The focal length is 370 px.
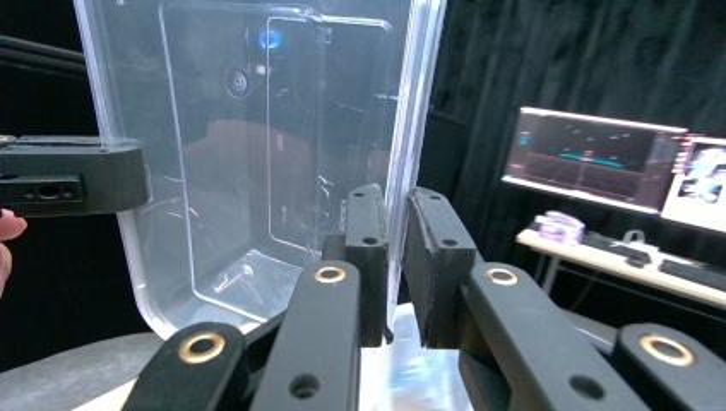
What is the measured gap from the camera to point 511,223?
197.8 cm

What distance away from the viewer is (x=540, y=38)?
187.9cm

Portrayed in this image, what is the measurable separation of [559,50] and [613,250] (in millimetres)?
1057

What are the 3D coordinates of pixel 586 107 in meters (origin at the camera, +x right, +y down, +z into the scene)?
(1.079, -0.472, 1.780)

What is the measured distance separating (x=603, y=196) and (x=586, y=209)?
21.3 centimetres

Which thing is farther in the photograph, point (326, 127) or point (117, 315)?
point (117, 315)

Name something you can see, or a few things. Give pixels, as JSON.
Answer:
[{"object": "container", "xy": [255, 127]}]

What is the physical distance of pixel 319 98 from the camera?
179mm

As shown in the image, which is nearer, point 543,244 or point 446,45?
point 543,244

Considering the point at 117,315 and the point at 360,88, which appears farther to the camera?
the point at 117,315

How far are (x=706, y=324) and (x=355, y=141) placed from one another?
1978 mm

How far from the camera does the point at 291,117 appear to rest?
0.185m

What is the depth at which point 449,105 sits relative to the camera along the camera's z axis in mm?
2132

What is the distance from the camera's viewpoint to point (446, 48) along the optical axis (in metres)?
2.115

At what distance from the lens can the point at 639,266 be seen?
124.2 cm

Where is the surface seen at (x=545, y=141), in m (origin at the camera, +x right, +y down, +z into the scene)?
(0.816, -0.285, 1.654)

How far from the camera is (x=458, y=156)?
2.052 m

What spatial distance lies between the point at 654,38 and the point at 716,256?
965 mm
